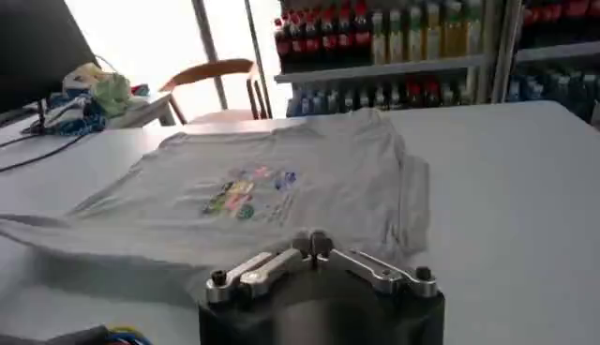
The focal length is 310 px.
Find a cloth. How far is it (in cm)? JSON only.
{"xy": [217, 197], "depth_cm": 50.8}
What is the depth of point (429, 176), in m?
0.472
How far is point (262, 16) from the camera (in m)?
1.903
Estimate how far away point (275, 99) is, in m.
2.088
